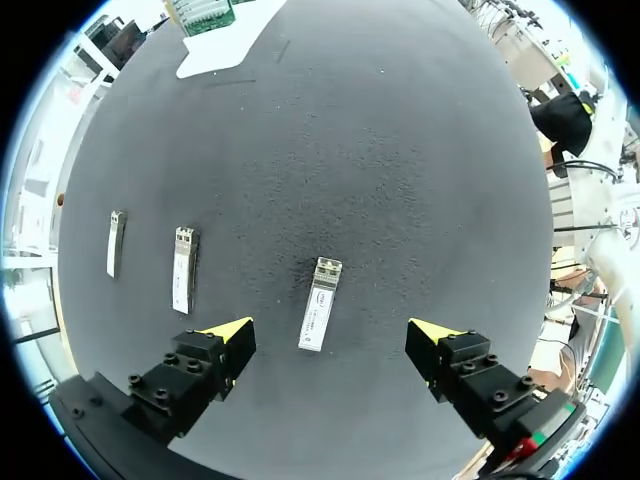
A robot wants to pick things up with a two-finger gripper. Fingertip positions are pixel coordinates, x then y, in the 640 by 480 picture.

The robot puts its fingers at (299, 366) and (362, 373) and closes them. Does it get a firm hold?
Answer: No

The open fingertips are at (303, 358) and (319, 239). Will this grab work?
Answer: Yes

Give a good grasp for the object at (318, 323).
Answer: [[289, 298], [349, 311]]

